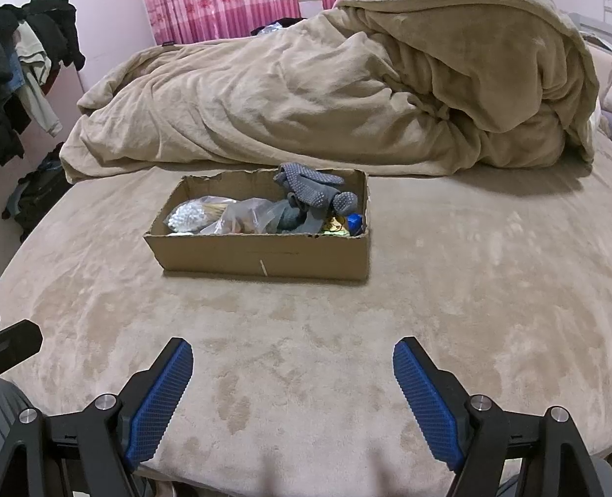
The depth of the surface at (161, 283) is 34.8 centimeters.
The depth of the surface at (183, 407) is 24.4 centimeters.
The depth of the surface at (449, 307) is 28.9 centimeters.
